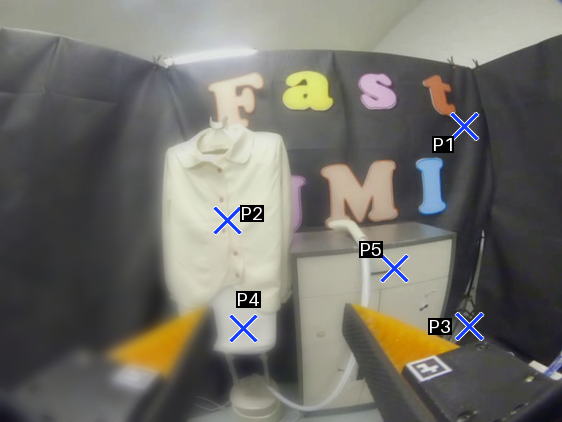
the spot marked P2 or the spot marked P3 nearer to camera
spot marked P2
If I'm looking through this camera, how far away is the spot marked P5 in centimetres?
70.0
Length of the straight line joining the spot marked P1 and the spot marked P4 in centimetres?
146.7
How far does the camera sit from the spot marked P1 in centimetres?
104.9
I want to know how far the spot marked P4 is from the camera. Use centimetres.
74.0
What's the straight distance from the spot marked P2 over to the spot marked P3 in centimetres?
162.1
